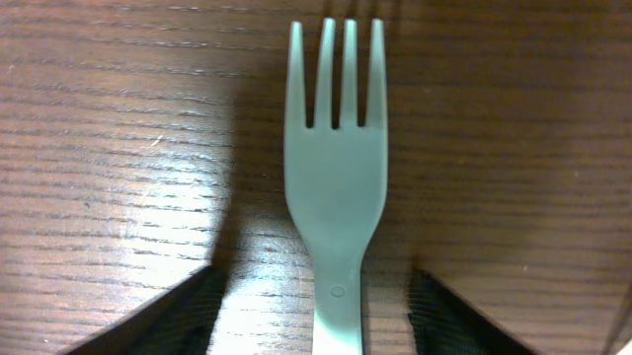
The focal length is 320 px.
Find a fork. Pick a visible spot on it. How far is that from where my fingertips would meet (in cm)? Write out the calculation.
Where the fingertips would meet: pixel (312, 293), depth ≈ 9.5 cm
Fork: pixel (334, 158), depth ≈ 8.1 cm
Ahead = object depth - fingertip depth = 8.1 - 9.5 = -1.4 cm
Right of the fingertips ≈ 0.6 cm
Down from the fingertips ≈ -3.9 cm
Distance = √(ahead² + right² + down²) = √((-1.4)² + 0.6² + (-3.9)²) = 4.2 cm
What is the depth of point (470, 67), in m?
0.077
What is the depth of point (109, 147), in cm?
8.6
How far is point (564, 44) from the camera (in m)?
0.075
